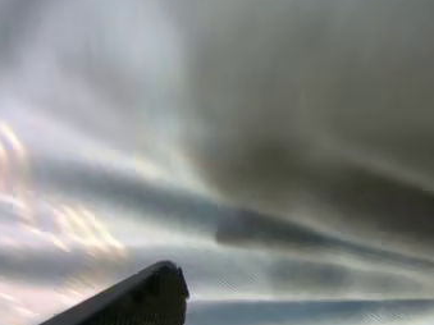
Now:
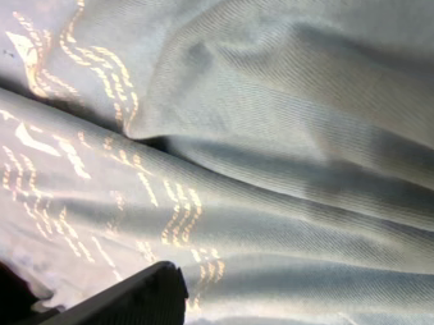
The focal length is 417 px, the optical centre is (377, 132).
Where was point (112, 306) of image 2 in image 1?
on the gripper
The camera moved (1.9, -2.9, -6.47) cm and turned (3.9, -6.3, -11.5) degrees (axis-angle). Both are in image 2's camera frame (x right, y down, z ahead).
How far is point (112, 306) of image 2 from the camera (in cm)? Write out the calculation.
In image 1: it moves with the camera, so can't triangulate
Estimated depth ≈ 7.0 cm
